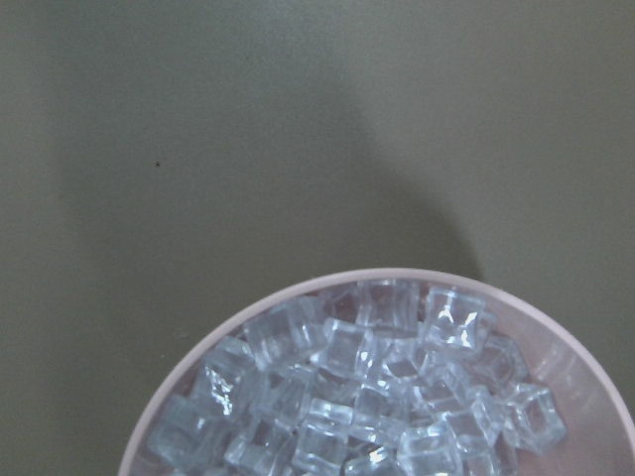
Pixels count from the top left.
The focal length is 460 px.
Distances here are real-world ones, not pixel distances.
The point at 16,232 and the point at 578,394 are 285 mm apart.
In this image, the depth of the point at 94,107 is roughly 243 mm.
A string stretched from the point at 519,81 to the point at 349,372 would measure 181 mm.
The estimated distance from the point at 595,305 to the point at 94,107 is 300 mm.
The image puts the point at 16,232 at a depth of 248 mm.
